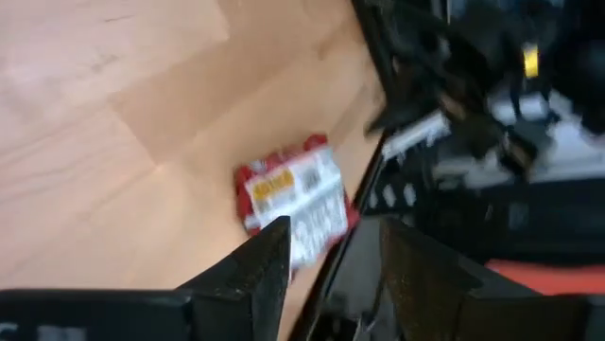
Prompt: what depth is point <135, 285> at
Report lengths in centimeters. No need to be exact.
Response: It's about 18 cm away.

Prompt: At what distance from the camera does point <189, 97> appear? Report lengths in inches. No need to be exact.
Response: Somewhere near 9 in.

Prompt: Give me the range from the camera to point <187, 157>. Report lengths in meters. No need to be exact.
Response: It's about 0.22 m away.

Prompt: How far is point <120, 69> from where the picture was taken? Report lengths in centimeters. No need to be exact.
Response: Point <120, 69> sits about 19 cm away.

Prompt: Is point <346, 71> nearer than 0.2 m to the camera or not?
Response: no

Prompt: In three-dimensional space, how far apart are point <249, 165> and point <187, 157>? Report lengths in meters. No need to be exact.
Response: They're about 0.06 m apart.

